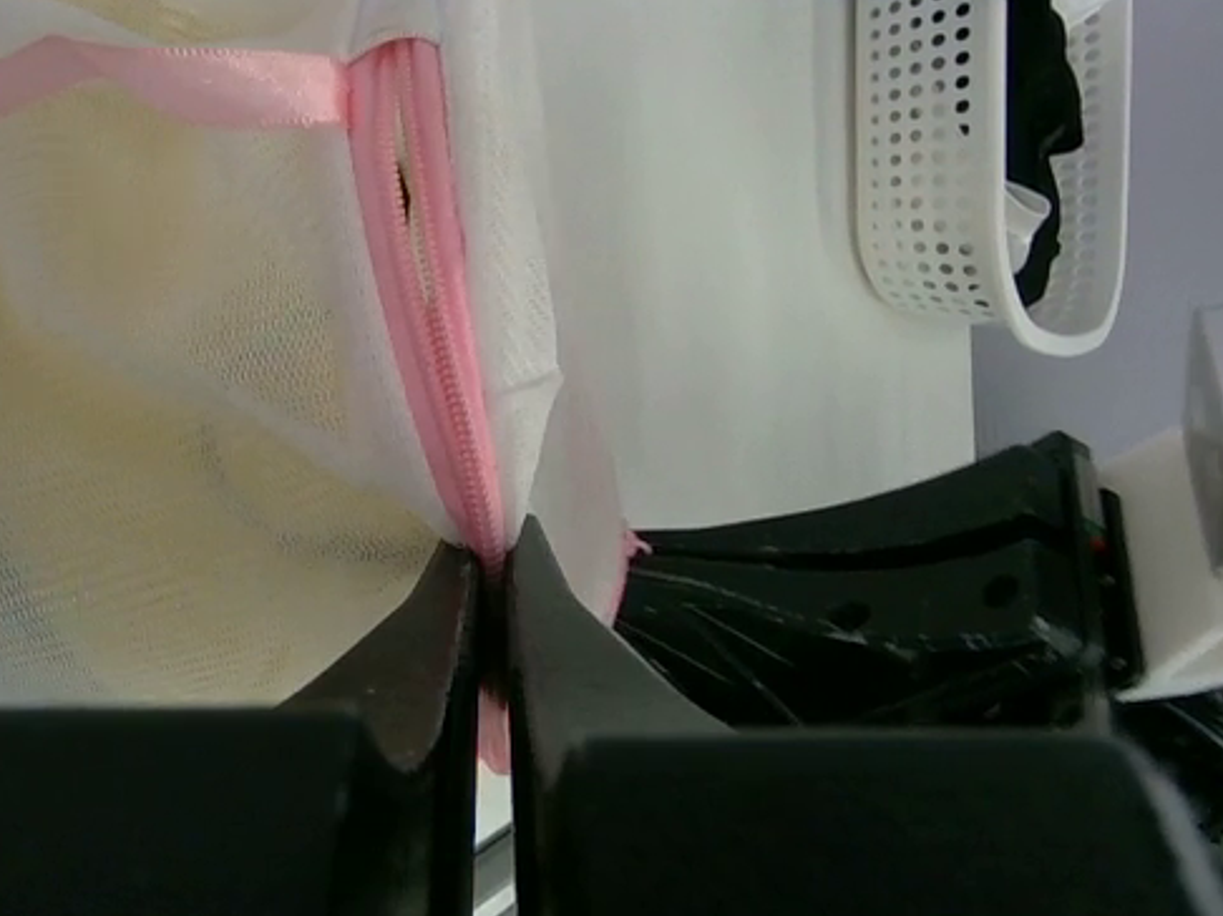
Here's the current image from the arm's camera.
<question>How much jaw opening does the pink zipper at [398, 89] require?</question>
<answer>1.1 cm</answer>
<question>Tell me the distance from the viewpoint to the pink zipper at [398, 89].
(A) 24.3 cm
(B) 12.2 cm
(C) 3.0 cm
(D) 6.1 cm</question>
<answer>(B)</answer>
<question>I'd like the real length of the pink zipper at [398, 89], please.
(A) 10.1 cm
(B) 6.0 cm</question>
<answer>(B)</answer>
